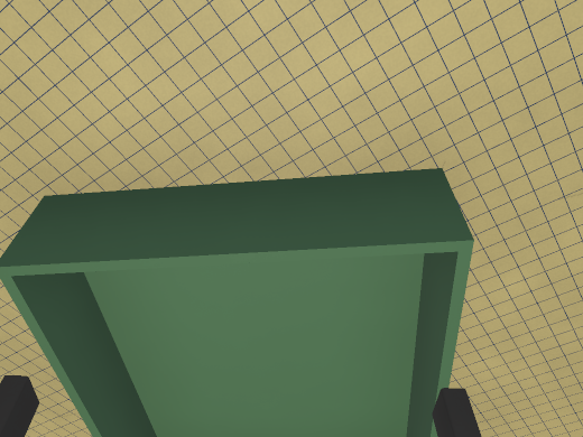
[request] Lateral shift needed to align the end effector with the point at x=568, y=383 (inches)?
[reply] Right 6.3 inches
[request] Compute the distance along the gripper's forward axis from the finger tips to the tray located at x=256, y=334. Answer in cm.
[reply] 7.7 centimetres
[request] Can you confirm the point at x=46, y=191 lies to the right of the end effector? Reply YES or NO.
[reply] NO
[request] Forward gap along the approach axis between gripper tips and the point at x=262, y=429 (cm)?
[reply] 7.9 centimetres
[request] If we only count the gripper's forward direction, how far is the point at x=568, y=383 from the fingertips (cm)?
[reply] 7.9 centimetres
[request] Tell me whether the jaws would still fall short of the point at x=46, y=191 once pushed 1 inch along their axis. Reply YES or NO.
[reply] YES
